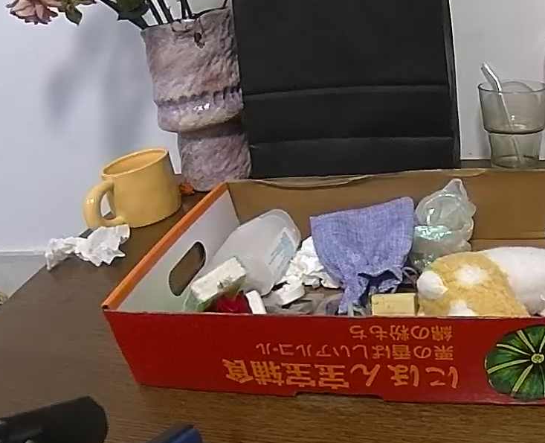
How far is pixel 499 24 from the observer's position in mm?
634

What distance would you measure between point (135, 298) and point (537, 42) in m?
0.561

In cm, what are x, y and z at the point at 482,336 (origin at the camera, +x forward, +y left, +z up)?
(28.6, -11.6, -6.3)

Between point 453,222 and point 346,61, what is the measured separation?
0.865 feet

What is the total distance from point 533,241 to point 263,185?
0.880 feet

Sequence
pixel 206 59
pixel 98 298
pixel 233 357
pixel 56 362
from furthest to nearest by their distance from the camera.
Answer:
pixel 206 59
pixel 98 298
pixel 56 362
pixel 233 357

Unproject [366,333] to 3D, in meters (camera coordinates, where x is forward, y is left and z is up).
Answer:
(0.312, -0.054, -0.065)

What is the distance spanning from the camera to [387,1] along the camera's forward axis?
1.878 ft

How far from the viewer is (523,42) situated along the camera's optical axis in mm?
630

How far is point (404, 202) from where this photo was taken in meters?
0.499

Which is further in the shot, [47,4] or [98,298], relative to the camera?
[47,4]

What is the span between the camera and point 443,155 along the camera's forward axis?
61.9 cm

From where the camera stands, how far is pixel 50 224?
111.5 centimetres

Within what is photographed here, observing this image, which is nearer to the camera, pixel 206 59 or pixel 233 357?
pixel 233 357

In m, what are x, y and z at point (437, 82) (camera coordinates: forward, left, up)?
(0.585, -0.177, 0.158)

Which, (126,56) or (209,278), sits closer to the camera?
(209,278)

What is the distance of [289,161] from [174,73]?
0.632 feet

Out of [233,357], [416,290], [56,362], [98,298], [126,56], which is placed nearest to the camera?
[233,357]

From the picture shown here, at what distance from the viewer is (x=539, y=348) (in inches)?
10.96

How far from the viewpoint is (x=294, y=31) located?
63.1cm

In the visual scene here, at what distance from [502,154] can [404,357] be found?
0.430m

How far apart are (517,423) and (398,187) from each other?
10.41 inches

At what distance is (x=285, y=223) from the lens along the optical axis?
1.636ft
